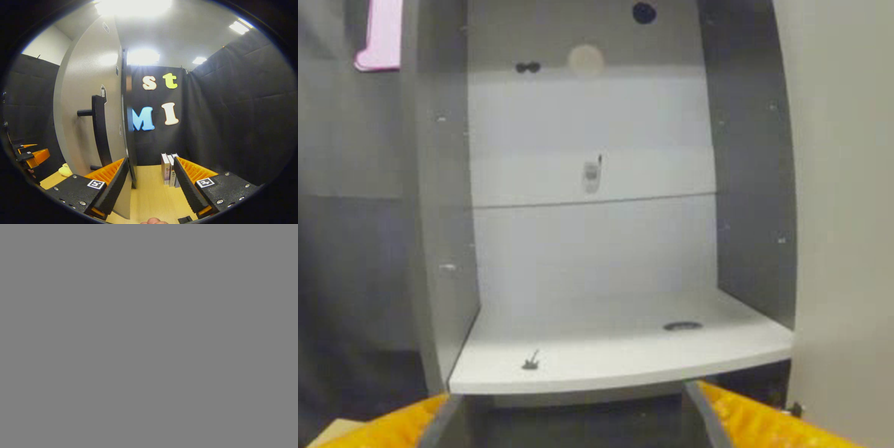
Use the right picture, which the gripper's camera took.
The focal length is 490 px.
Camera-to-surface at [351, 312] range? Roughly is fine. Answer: 95 centimetres
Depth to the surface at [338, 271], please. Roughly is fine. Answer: 94 centimetres
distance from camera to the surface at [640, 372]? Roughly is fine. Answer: 44 centimetres
